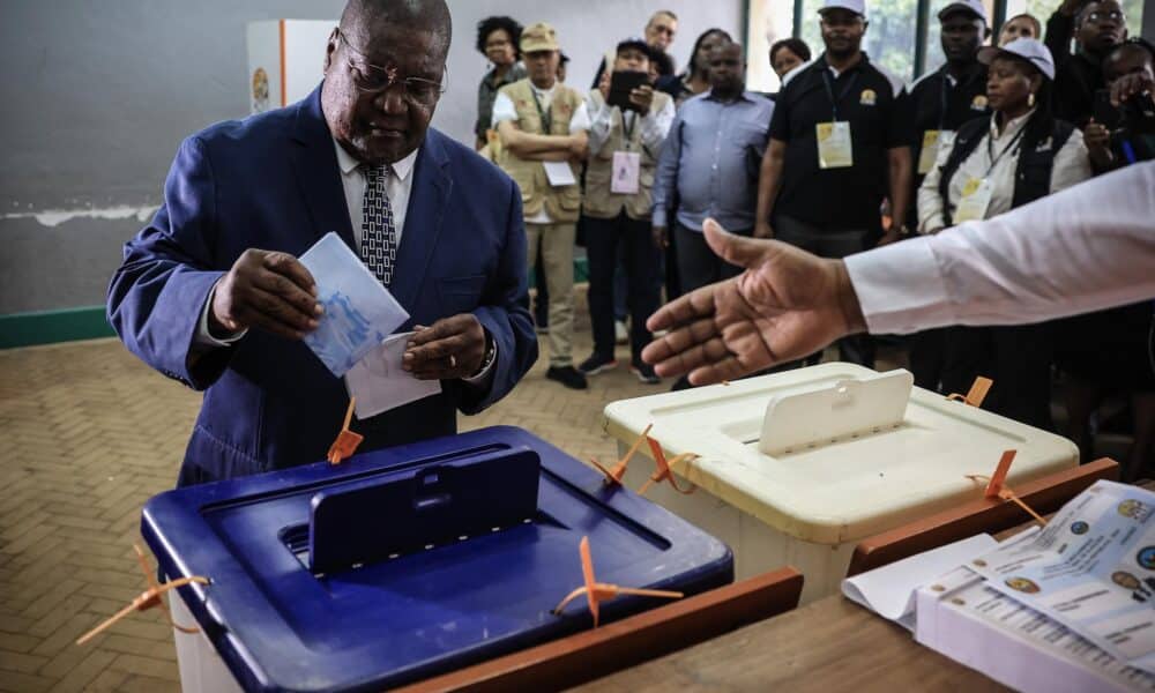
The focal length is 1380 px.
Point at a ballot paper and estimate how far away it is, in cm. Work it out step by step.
Pixel: (909, 578)
Opposite edges: (857, 603), (993, 538)
Size in the image = √((993 − 857)² + (603 − 538)²) = 151 px
Real size ≈ 18.1 cm
Distance from the camera = focal length × real size / size in the image = 1380 × 18.1 / 151 = 165.4 cm
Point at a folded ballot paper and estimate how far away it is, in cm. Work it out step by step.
Pixel: (348, 306)
Opposite edges: (330, 231), (359, 359)
Size in the image = √((359 − 330)² + (359 − 231)²) = 131 px
Real size ≈ 18.4 cm
Distance from the camera = focal length × real size / size in the image = 1380 × 18.4 / 131 = 193.8 cm
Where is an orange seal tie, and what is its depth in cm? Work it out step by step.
Pixel: (148, 600)
Opposite edges: (76, 640), (200, 575)
Size in the image = √((200 − 76)² + (640 − 575)²) = 140 px
Real size ≈ 15.5 cm
Distance from the camera = focal length × real size / size in the image = 1380 × 15.5 / 140 = 152.8 cm
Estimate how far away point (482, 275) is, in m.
2.286
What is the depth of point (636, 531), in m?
1.729
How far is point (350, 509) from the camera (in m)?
1.594
